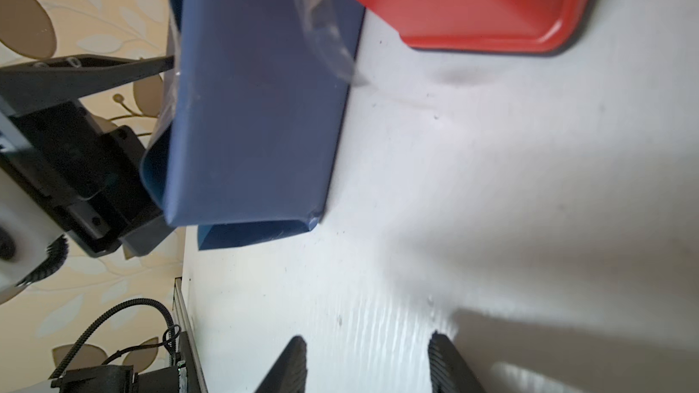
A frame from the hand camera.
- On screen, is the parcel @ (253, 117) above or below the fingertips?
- above
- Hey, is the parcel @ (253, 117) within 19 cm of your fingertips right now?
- yes
